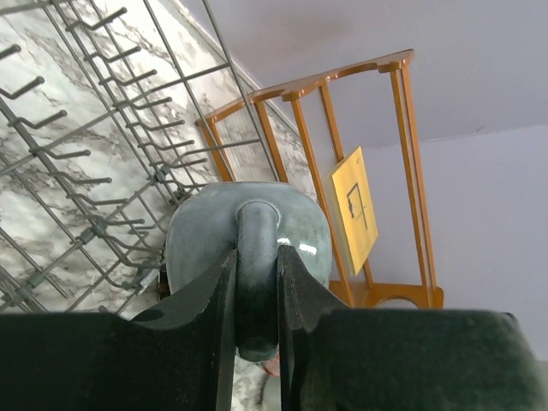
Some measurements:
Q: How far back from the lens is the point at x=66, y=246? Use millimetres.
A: 351 mm
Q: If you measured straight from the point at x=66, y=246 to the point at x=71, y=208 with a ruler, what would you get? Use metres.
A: 0.040 m
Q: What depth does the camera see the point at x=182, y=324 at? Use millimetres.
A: 62 mm
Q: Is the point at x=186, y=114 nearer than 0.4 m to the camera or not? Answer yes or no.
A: no
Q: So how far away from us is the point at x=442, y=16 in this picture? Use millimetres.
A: 503 mm
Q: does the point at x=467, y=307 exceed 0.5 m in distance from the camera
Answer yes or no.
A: yes
